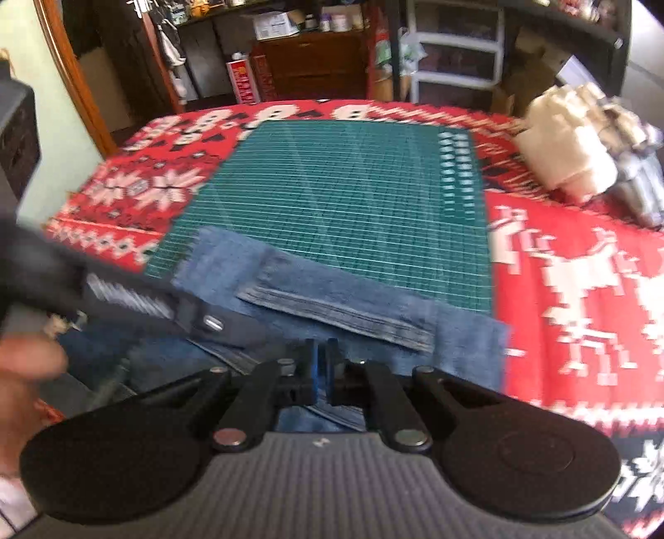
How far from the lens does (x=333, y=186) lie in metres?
0.297

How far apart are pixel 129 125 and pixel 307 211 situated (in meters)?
2.878

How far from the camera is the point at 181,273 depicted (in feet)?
0.693

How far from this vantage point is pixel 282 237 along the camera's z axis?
262 mm

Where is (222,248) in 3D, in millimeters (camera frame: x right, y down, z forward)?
(-75, -18, 227)

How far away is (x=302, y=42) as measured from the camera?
3.743ft

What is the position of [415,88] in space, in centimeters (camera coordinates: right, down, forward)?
(48.8, -94.6, 133.1)

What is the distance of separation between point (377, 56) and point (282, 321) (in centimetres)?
134.7

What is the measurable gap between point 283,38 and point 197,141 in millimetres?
1154

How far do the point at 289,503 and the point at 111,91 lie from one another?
3072 mm

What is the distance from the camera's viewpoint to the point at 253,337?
170 millimetres

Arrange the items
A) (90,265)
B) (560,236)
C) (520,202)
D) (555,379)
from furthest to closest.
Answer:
1. (520,202)
2. (560,236)
3. (555,379)
4. (90,265)

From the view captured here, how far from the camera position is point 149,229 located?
30.6cm

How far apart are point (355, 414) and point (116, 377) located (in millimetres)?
158

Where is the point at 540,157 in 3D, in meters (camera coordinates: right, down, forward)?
(0.231, -0.120, 0.246)

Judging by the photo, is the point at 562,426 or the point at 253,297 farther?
the point at 253,297

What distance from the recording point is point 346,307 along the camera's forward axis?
0.574 feet

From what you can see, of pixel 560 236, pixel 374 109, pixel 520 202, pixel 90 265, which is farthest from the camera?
pixel 374 109

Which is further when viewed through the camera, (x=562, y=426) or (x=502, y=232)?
(x=502, y=232)

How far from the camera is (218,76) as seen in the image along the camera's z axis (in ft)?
5.731

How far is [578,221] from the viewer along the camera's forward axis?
0.225 meters

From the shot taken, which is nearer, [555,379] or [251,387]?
[251,387]

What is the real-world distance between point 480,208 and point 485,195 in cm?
2.3
